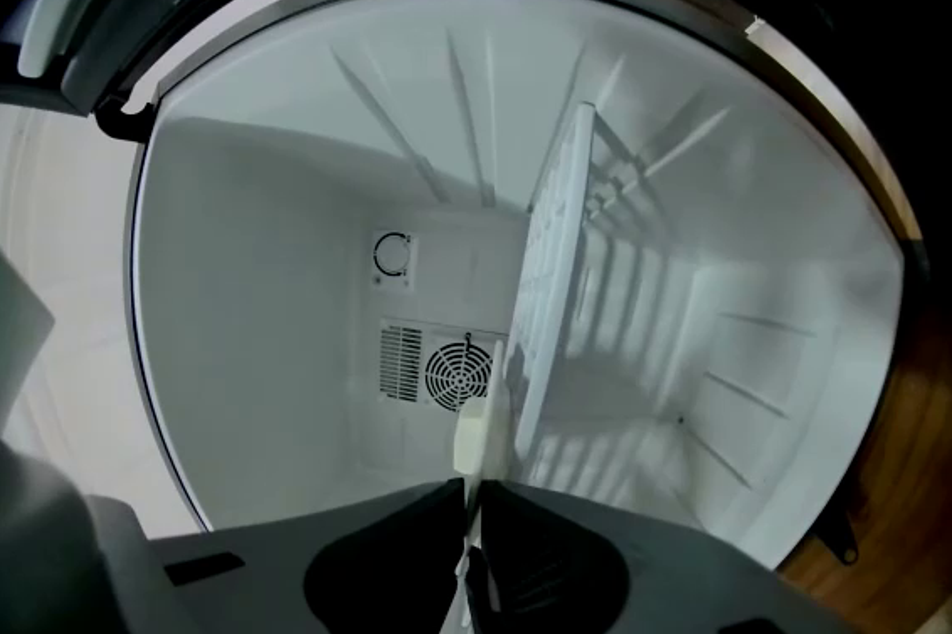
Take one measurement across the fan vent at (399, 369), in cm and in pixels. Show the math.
Physical span ~ 8.6 cm
Edges: (398, 399), (401, 326)
Span in pixels = sqrt((401 - 398)**2 + (399 - 326)**2) = 73 px
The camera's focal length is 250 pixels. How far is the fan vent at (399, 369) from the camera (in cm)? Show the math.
Depth = focal length * physical span / span in pixels = 250 * 8.6 / 73 = 29.5 cm
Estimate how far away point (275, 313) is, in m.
0.183
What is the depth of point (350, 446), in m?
0.307
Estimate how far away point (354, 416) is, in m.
0.303
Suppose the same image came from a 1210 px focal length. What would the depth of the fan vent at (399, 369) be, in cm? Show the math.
Depth = focal length * physical span / span in pixels = 1210 * 8.6 / 73 = 142.5 cm
